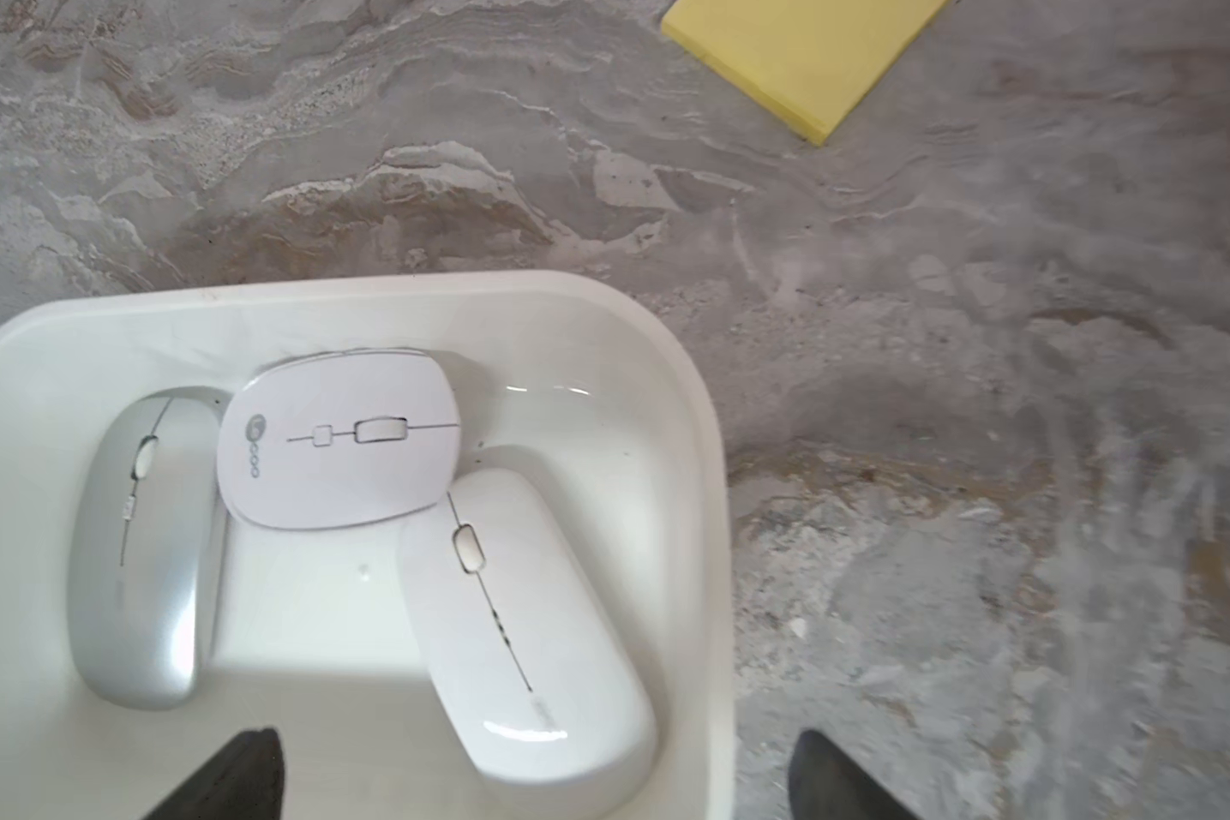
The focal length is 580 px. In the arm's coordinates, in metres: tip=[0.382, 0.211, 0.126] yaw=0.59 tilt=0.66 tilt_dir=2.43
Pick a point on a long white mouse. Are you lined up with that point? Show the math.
Long white mouse: at (529, 647)
Going straight down, the gripper lands at: (592, 657)
Error right in the picture ≈ -0.019 m
Error up in the picture ≈ 0.002 m
Picture right, in the arm's axes = (cos(yaw), sin(yaw)) = (cos(0.59), sin(0.59)) = (0.831, 0.556)
Picture up, in the arm's axes = (-sin(yaw), cos(yaw)) = (-0.556, 0.831)
Move = error right × picture right + error up × picture up = -0.019 × (0.831, 0.556) + 0.002 × (-0.556, 0.831) = (-0.017, -0.009) m
New position = tip + move = (0.382, 0.211) + (-0.017, -0.009) = (0.365, 0.202) m
Distance to move = √((-0.017)² + (-0.009)²) = 0.019 m
Lined up (within 0.02 m)? 0.019 < 0.02, so yes
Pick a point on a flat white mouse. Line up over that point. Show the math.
Flat white mouse: at (340, 441)
Going straight down, the gripper lands at: (592, 657)
Error right in the picture ≈ -0.085 m
Error up in the picture ≈ 0.063 m
Picture right, in the arm's axes = (cos(yaw), sin(yaw)) = (cos(0.59), sin(0.59)) = (0.831, 0.556)
Picture up, in the arm's axes = (-sin(yaw), cos(yaw)) = (-0.556, 0.831)
Move = error right × picture right + error up × picture up = -0.085 × (0.831, 0.556) + 0.063 × (-0.556, 0.831) = (-0.106, 0.005) m
New position = tip + move = (0.382, 0.211) + (-0.106, 0.005) = (0.276, 0.216) m
Distance to move = √((-0.106)² + 0.005²) = 0.106 m
Lined up before moving (within 0.02 m)? 0.106 ≥ 0.02, so no
